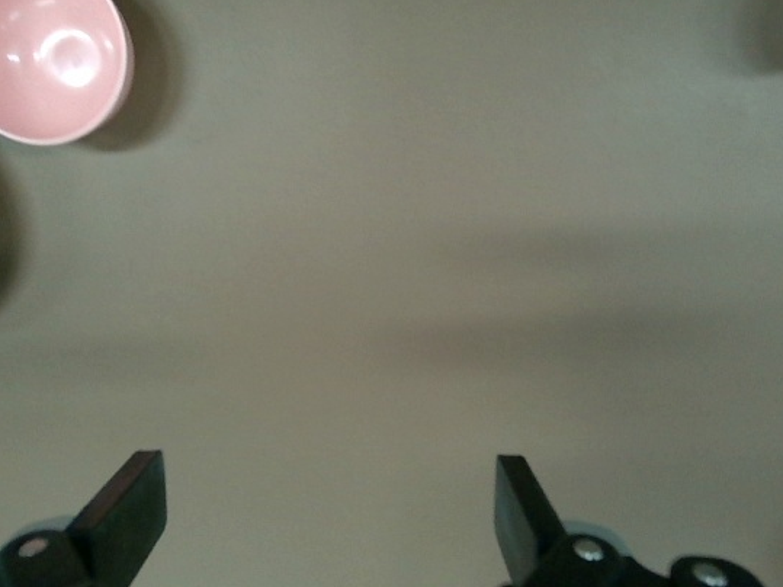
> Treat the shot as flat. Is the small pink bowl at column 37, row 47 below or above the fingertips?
The small pink bowl at column 37, row 47 appears above the fingertips in the shot.
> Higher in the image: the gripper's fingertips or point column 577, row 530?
The gripper's fingertips are higher in the image.
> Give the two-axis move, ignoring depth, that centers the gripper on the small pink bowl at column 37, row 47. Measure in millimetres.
254 mm to the left and 198 mm up, roughly.
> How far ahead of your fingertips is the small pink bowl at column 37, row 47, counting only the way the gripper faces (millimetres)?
Around 307 mm to go.
